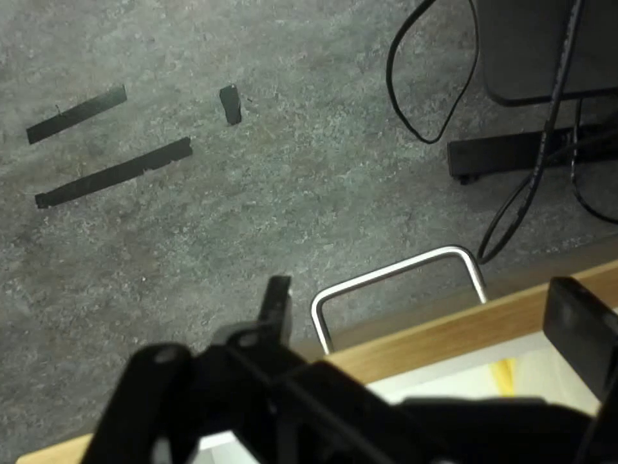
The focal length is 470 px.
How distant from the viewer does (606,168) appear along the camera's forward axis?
0.903 metres

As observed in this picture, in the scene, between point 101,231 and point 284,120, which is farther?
point 101,231

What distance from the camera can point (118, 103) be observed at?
122.1 cm

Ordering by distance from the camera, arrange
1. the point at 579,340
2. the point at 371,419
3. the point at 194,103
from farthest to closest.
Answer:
the point at 194,103, the point at 579,340, the point at 371,419

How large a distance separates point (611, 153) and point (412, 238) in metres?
0.408

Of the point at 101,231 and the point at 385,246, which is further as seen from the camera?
the point at 101,231

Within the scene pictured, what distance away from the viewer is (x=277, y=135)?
1086 mm

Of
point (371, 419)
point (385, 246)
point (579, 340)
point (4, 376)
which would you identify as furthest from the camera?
point (4, 376)

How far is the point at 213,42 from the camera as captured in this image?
114.7 cm

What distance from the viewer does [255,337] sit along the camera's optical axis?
0.117m

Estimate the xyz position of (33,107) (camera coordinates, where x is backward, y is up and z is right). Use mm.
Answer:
(-1299, 335, -739)

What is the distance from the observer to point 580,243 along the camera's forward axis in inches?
36.08

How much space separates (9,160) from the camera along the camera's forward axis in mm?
1320

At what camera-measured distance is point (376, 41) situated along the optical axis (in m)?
1.032

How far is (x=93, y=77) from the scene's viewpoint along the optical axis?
1245 millimetres

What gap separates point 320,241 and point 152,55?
639 mm

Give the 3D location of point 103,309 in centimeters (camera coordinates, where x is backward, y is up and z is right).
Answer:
(-121.8, -19.6, -52.0)

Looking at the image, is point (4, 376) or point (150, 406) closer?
point (150, 406)

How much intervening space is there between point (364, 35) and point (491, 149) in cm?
38.4

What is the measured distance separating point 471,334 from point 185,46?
1146mm

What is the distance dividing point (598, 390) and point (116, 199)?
1232 mm

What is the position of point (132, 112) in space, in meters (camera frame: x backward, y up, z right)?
(-1.207, 0.301, -0.444)

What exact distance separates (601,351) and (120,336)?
123.3 centimetres
